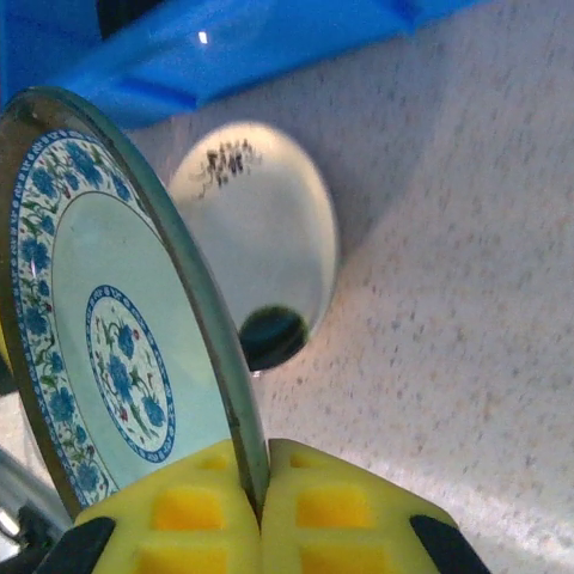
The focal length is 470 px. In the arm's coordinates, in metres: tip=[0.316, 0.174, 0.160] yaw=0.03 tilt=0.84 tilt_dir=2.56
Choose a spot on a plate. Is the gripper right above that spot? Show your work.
Plate: at (248, 191)
Spot straight below the gripper: (492, 364)
Error right in the picture: about -0.141 m
Error up in the picture: about 0.094 m
Picture right, in the arm's axes = (cos(yaw), sin(yaw)) = (cos(0.03), sin(0.03)) = (1.000, 0.030)
Picture up, in the arm's axes = (-sin(yaw), cos(yaw)) = (-0.030, 1.000)
Move = error right * picture right + error up * picture up = -0.141 * (1.000, 0.030) + 0.094 * (-0.030, 1.000) = (-0.144, 0.090) m
Goal = tip + move = (0.316, 0.174) + (-0.144, 0.090) = (0.172, 0.264) m
Length of the move = sqrt((-0.144)^2 + 0.090^2) = 0.170 m
Lined up (within 0.02 m)? 0.170 >= 0.02, so no
